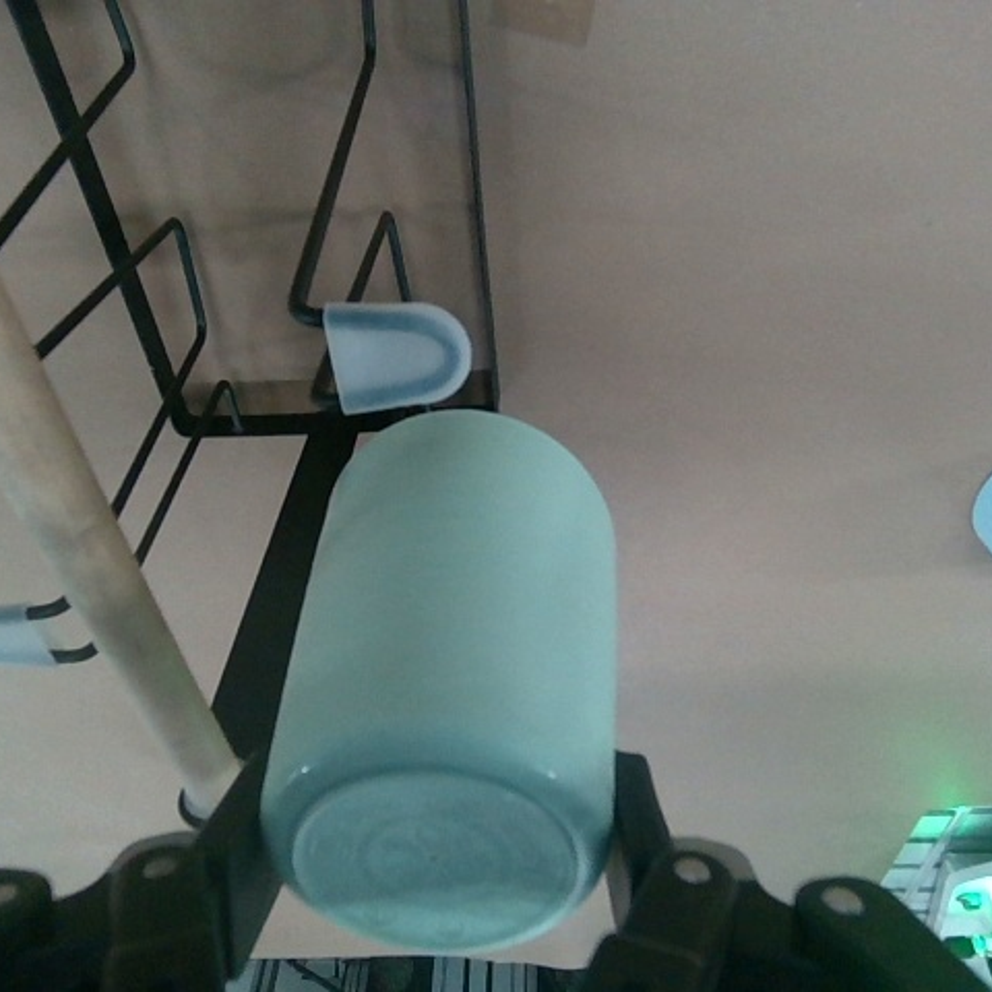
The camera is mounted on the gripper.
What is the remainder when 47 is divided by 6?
The remainder is 5
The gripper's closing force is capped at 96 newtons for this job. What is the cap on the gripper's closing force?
The closing force is capped at 96 newtons.
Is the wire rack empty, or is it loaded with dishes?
Empty of dishes
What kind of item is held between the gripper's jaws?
Cup
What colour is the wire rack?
Black
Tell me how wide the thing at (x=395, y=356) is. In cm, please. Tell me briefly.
2.4 cm, roughly.
